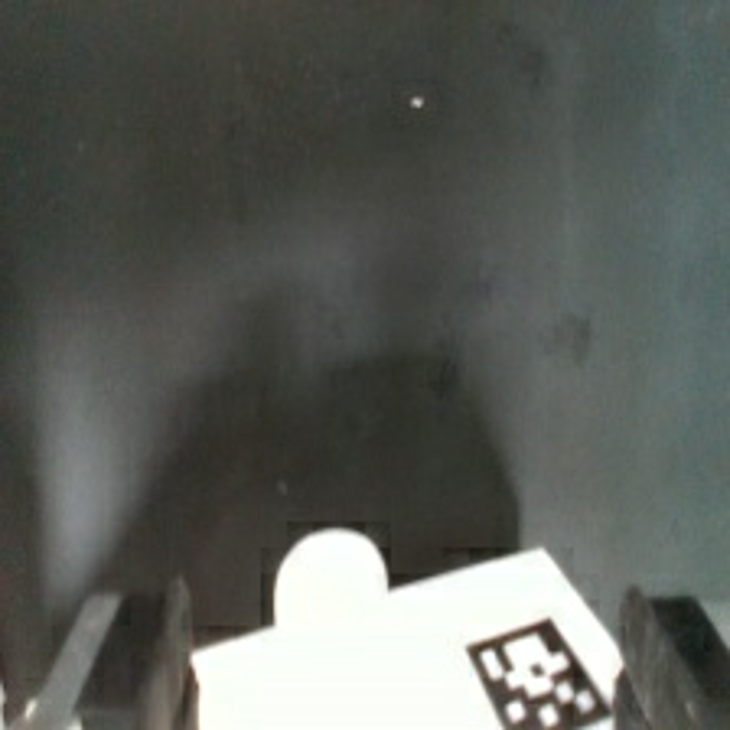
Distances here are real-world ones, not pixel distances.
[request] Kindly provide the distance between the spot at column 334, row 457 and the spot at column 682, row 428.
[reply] 0.096 m
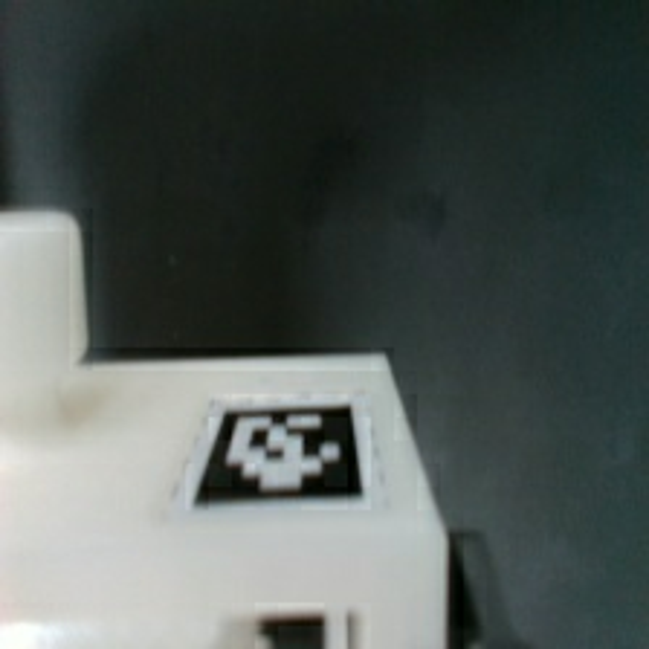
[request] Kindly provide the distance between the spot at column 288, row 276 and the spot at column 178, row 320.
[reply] 0.034 m
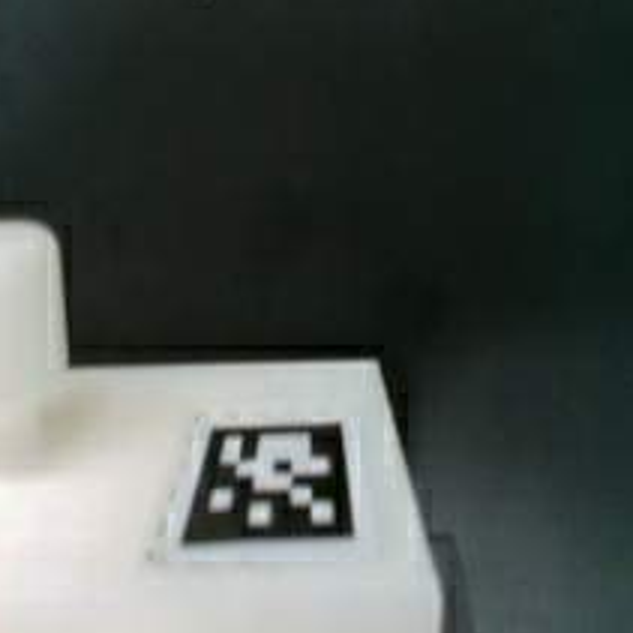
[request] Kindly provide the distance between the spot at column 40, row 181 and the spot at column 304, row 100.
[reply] 0.052 m
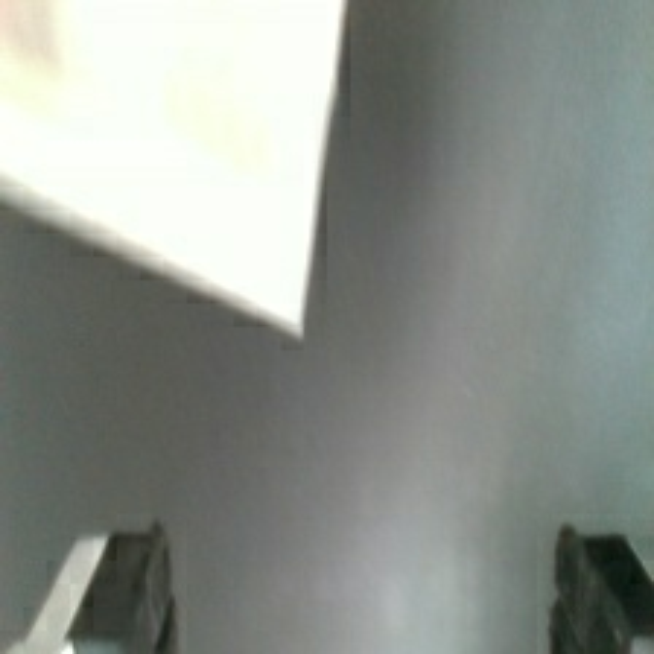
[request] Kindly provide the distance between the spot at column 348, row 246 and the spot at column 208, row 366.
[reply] 0.040 m
